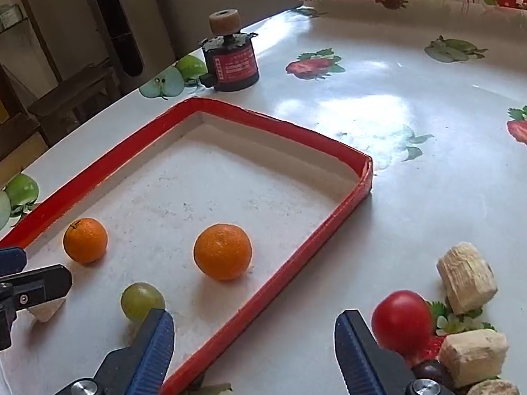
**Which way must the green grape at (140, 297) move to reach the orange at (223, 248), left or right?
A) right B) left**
A)

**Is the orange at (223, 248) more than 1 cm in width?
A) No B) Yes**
B)

